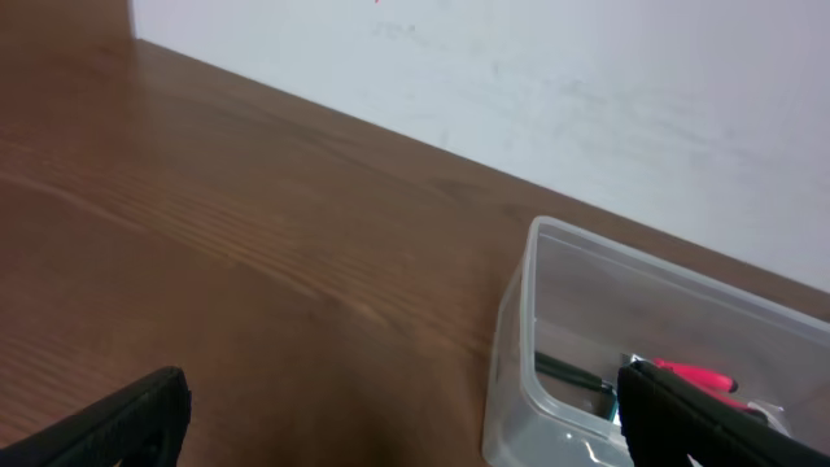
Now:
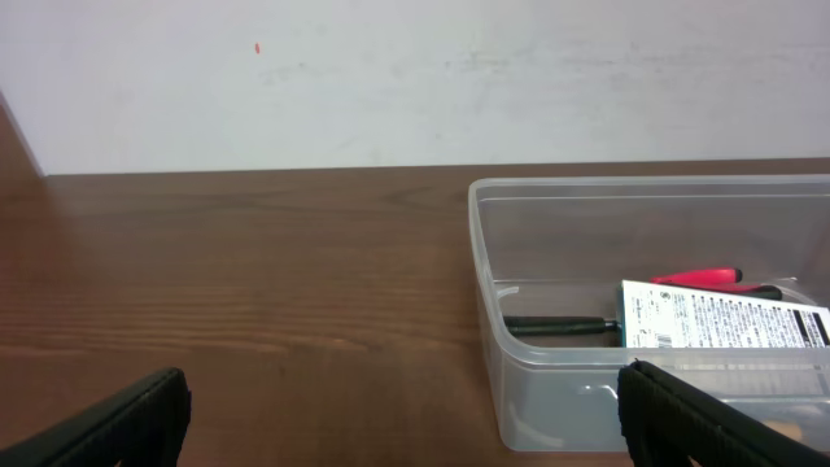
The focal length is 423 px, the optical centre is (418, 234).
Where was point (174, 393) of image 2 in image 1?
on the gripper
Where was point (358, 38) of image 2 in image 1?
[475, 25]
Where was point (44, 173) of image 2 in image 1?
[137, 35]
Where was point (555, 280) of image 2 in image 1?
[569, 325]
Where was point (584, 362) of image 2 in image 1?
[589, 426]
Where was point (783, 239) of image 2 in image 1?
[789, 372]
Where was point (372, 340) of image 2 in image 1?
[395, 318]
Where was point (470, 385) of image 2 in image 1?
[467, 392]
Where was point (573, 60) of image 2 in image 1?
[665, 125]
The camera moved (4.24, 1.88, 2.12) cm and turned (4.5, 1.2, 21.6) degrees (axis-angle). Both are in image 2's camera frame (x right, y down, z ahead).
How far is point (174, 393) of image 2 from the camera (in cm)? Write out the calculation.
In image 1: it moves with the camera, so can't triangulate
Depth ~ 8.8 cm
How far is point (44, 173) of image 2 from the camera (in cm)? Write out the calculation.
In image 1: (137, 35)
Lens distortion: small
With the camera's turn undone = (137, 35) rotated by (-4.5, -1.2, -21.6) degrees = (84, 187)
Disparity in x = 84 - 44 = 40 px
Pixels from centre = 84 - 418 = -334 px
Depth = (focal length * move right - pixels from centre * move ahead) / disparity = (423 * 4.24 - (-334) * 2.12) / 40 = (1793.52 - (-708.08)) / 40 = 2501.6 / 40 = 62.5 cm
